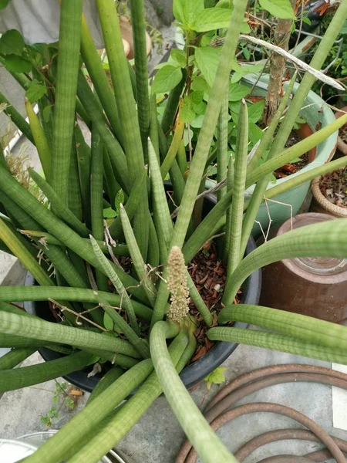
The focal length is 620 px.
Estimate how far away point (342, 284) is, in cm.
133.4
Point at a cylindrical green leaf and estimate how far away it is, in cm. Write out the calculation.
Location: (238, 190)
Endpoints: (227, 285), (244, 101)
Span in the image = √((244 - 227)² + (285 - 101)²) = 185 px
Actual span ≈ 29.1 cm
Depth = focal length × actual span / span in the image = 620 × 29.1 / 185 = 97.5 cm
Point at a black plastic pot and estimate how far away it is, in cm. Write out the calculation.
Location: (188, 371)
Endpoints: (40, 353), (257, 302)
Span in the image = √((257 - 40)² + (353 - 302)²) = 223 px
Actual span ≈ 38.9 cm
Depth = focal length × actual span / span in the image = 620 × 38.9 / 223 = 108.2 cm
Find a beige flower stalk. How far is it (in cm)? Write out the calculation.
Location: (177, 285)
Endpoints: (176, 246), (179, 322)
Span in the image = √((179 - 176)² + (322 - 246)²) = 76 px
Actual span ≈ 10.4 cm
Depth = focal length × actual span / span in the image = 620 × 10.4 / 76 = 84.8 cm
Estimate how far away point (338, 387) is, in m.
1.44
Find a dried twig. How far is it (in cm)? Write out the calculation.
Location: (76, 314)
Endpoints: (48, 299), (108, 330)
Span in the image = √((108 - 48)² + (330 - 299)²) = 68 px
Actual span ≈ 11.4 cm
Depth = focal length × actual span / span in the image = 620 × 11.4 / 68 = 103.9 cm
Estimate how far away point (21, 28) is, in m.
0.81
